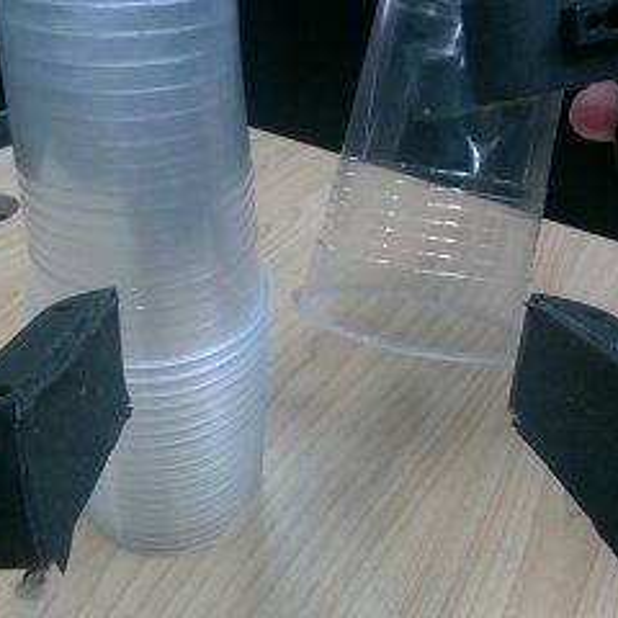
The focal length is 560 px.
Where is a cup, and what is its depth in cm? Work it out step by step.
Location: (418, 276)
Edge pixels: (344, 152), (542, 210)
Span in pixels = √((542 - 344)² + (210 - 152)²) = 206 px
Actual span ≈ 5.1 cm
Distance from the camera = focal length · actual span / span in pixels = 560 · 5.1 / 206 = 13.9 cm
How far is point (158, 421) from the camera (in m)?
0.155
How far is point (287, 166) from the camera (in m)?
0.462
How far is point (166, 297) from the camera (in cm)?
13.7
